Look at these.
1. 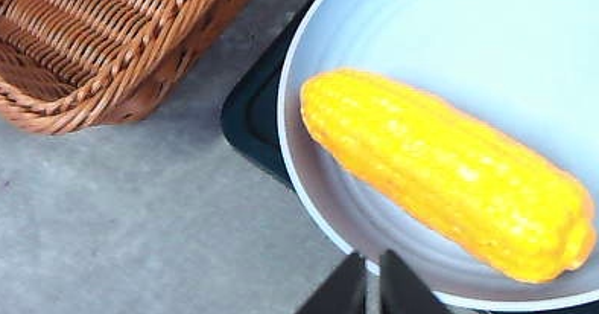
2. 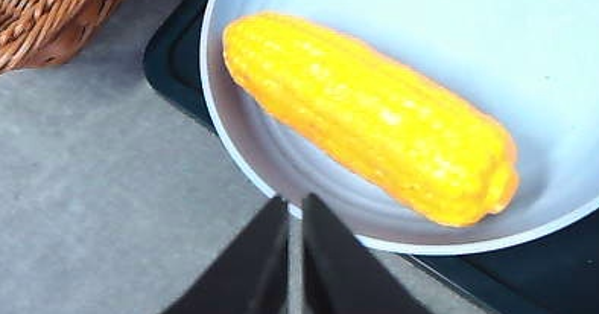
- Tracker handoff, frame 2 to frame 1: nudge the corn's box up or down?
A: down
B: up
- A: down
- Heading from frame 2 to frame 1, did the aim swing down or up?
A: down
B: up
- B: up
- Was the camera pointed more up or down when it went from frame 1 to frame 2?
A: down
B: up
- A: down
